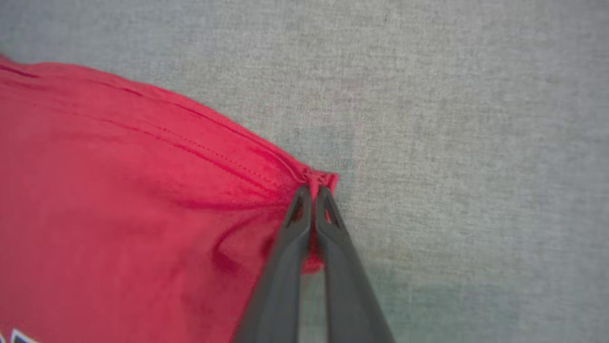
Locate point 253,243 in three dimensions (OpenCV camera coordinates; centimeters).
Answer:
(-2.2, 3.2, 10.1)

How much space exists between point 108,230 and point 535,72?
20.5 centimetres

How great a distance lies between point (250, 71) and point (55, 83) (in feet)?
0.320

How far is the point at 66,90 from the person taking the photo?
107mm

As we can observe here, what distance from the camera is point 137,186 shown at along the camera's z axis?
0.105 m

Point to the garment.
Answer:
[119,190]

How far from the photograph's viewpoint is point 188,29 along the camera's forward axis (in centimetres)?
10.7

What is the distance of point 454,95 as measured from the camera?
9.9cm

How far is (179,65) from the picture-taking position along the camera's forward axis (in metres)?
0.106

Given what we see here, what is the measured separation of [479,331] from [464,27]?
5.30 inches

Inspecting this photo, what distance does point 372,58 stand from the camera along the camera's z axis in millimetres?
102

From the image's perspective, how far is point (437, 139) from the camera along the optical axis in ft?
0.325

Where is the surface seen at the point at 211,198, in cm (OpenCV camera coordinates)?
(-4.1, 1.3, 10.3)

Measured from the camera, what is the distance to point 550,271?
9.8 centimetres

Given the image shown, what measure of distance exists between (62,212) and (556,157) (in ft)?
0.742
